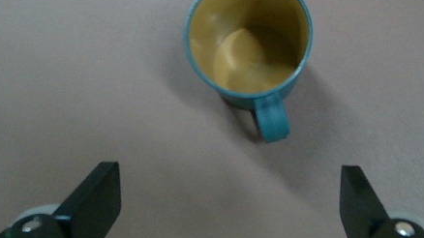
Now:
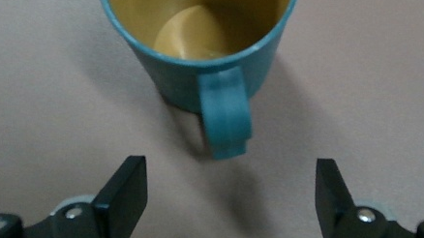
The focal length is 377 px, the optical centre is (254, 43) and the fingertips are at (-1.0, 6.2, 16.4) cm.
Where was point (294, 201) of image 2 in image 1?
[324, 166]
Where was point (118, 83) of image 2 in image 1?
[193, 92]
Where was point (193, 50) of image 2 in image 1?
[242, 64]
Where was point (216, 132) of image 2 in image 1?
[268, 133]
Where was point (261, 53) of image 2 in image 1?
[292, 81]
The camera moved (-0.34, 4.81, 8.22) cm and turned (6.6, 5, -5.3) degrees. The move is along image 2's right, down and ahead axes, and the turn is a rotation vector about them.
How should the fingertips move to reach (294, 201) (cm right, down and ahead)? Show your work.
Match in image 1: (324, 166)
Lens distortion: small
With the camera's turn undone = (324, 166) rotated by (-6.6, -5, 5.3) degrees = (279, 219)
Disparity in y = 219 - 201 = 18 px
Pixels from centre = 219 - 43 = 176 px
Depth = (focal length * move down - pixels from centre * move ahead) / disparity = (377 * 4.81 - 176 * 8.22) / 18 = (1813.37 - 1446.72) / 18 = 366.65 / 18 = 20.4 cm
Right of the camera = (x - centre x) * depth / focal length = (294 - 254) * 20.4 / 377 = 2.2 cm
Down from the camera = (y - centre y) * depth / focal length = (201 - 43) * 20.4 / 377 = 8.5 cm
From the fingertips = (right, down, depth) - fingertips = (2.2, 8.5, 20.4) - (-1.0, 6.2, 16.4) = (3.2, 2.3, 4.0) cm
Is that point where the fingertips would close? no
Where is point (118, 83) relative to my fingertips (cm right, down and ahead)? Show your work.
Match in image 1: (193, 92)
Lens distortion: small
With the camera's turn undone = (193, 92) rotated by (-6.6, -5, 5.3) degrees = (150, 131)
Disparity in y = 131 - 83 = 48 px
Pixels from centre = 131 - 43 = 88 px
Depth = (focal length * move down - pixels from centre * move ahead) / disparity = (377 * 4.81 - 88 * 8.22) / 48 = (1813.37 - 723.36) / 48 = 1090.01 / 48 = 22.7 cm
Right of the camera = (x - centre x) * depth / focal length = (118 - 254) * 22.7 / 377 = -8.2 cm
Down from the camera = (y - centre y) * depth / focal length = (83 - 43) * 22.7 / 377 = 2.4 cm
From the fingertips = (right, down, depth) - fingertips = (-8.2, 2.4, 22.7) - (-1.0, 6.2, 16.4) = (-7.2, -3.8, 6.3) cm
Is that point where the fingertips would close? no
